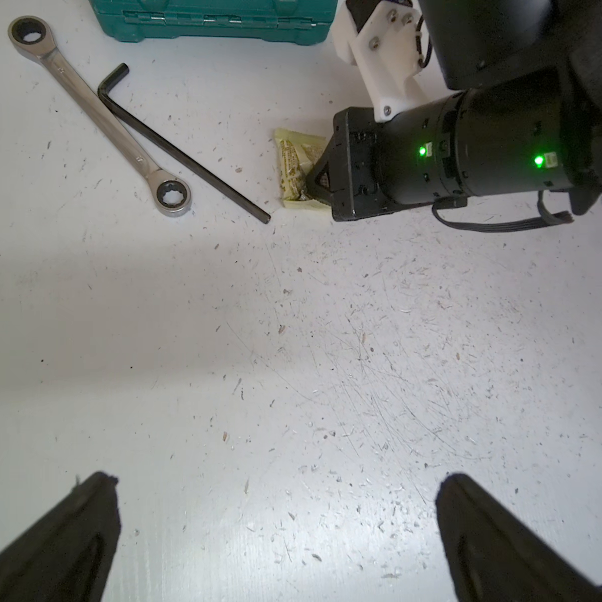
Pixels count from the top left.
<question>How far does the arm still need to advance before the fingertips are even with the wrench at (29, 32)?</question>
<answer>~12.9in</answer>
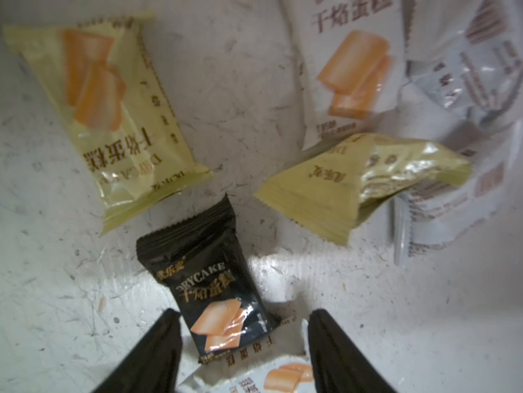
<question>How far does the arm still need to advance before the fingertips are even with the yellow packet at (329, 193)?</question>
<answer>~0.4in</answer>
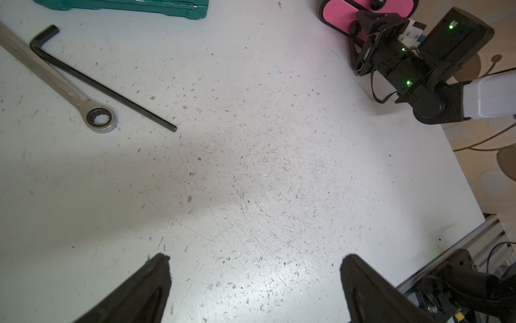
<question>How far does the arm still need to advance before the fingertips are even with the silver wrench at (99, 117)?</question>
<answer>~6.8in</answer>
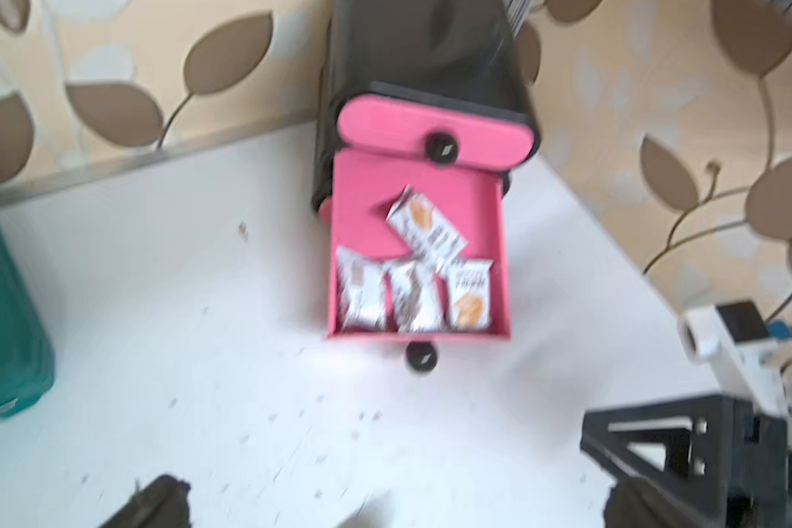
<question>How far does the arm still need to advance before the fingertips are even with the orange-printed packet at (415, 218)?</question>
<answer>~12.8in</answer>
